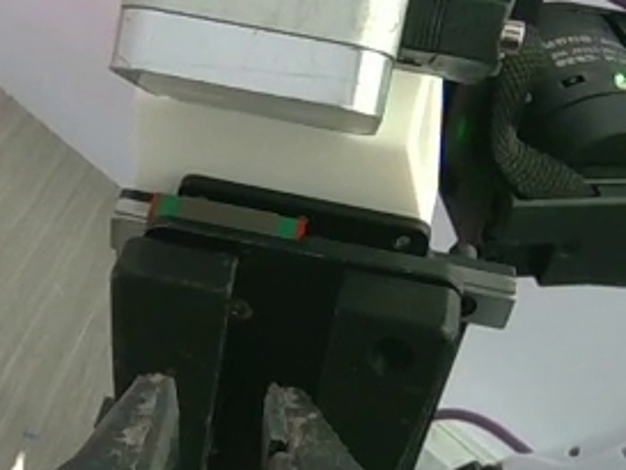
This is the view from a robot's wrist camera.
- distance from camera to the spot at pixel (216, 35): 14 cm
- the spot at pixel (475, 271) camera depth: 19 cm
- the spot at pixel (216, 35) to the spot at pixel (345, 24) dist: 2 cm
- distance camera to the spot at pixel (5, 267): 56 cm
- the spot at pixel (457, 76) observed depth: 16 cm
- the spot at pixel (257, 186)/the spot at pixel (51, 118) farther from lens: The spot at pixel (51, 118)
